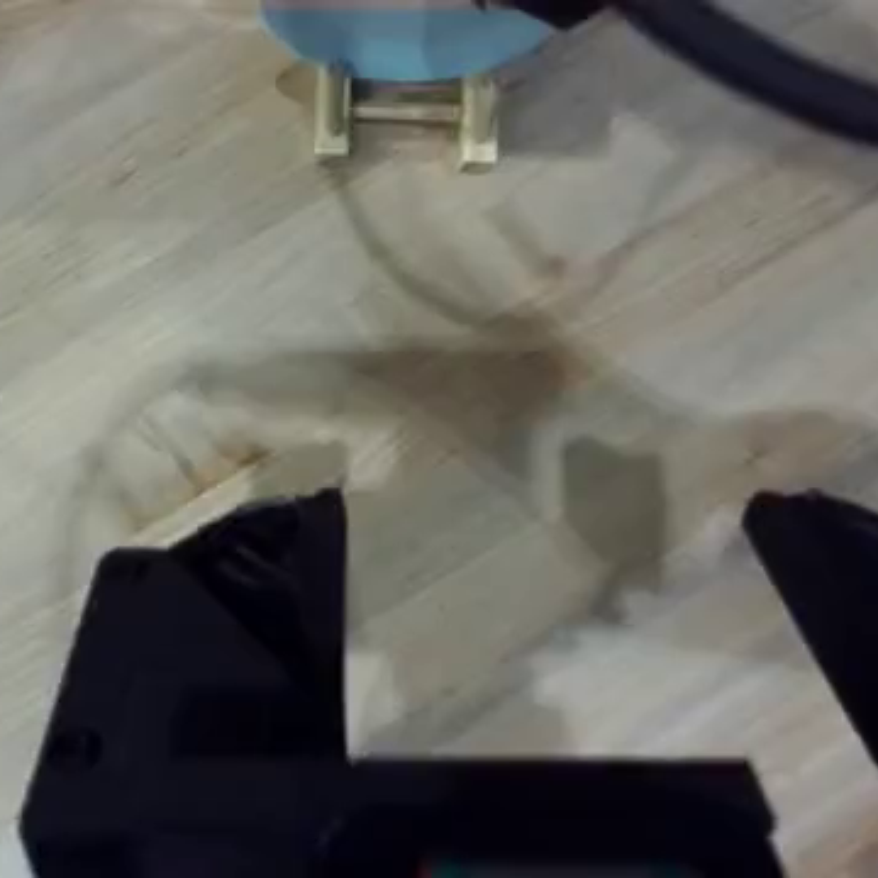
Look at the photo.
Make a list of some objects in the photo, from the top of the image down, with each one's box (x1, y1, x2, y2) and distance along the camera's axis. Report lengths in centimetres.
blue round object: [263, 5, 551, 83]; 35.4 cm
small wooden stand: [312, 66, 500, 171]; 40.4 cm

